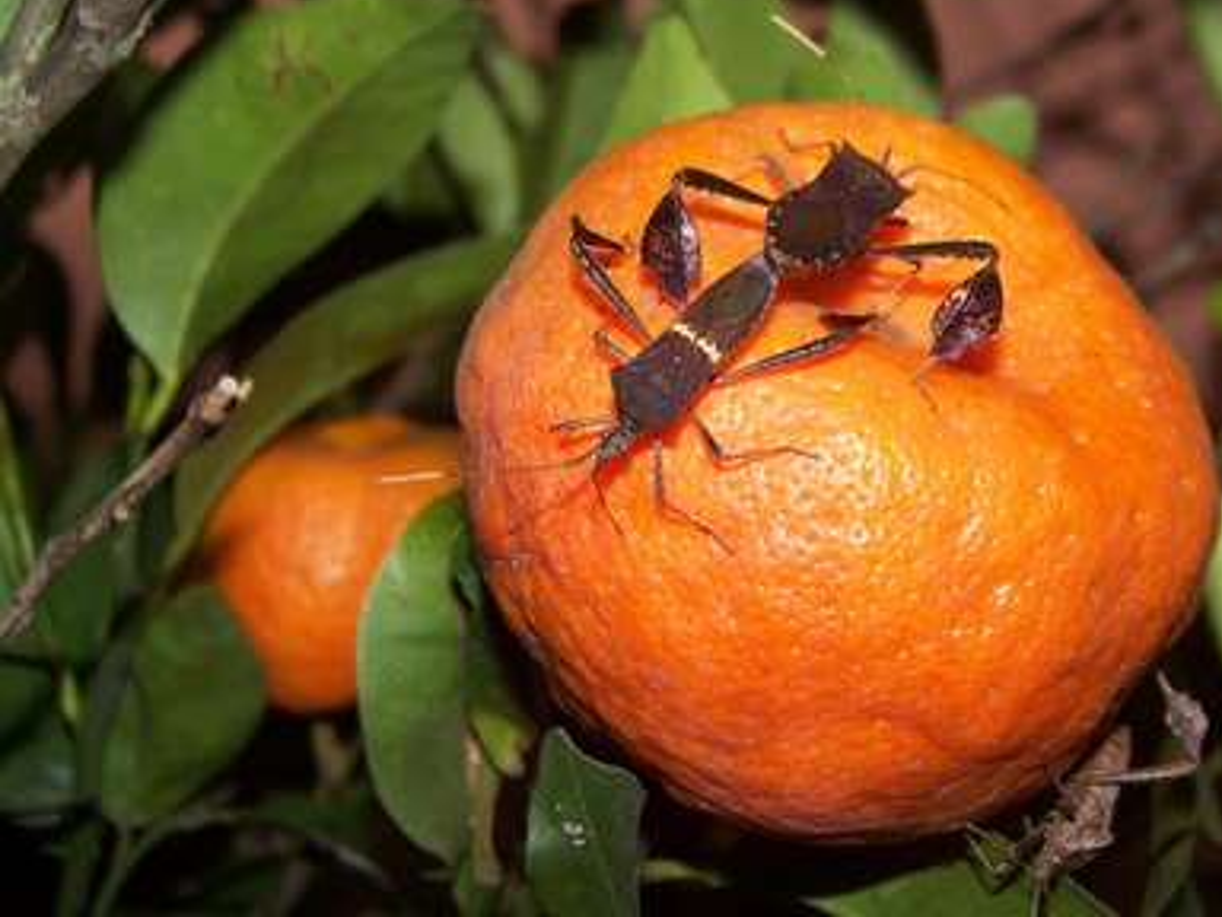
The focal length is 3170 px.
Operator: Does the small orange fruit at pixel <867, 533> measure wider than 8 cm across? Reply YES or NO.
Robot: NO.
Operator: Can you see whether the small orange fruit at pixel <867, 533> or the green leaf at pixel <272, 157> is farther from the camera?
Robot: The green leaf is farther.
